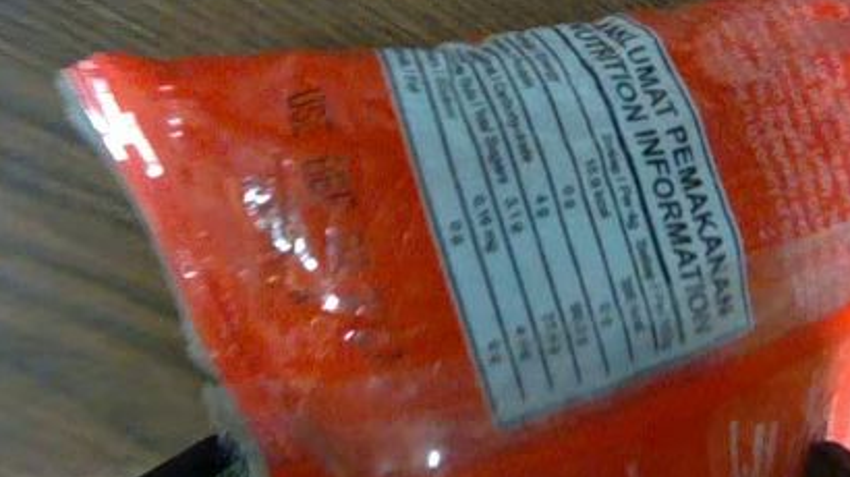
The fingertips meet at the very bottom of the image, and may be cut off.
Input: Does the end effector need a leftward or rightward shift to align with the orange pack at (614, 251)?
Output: right
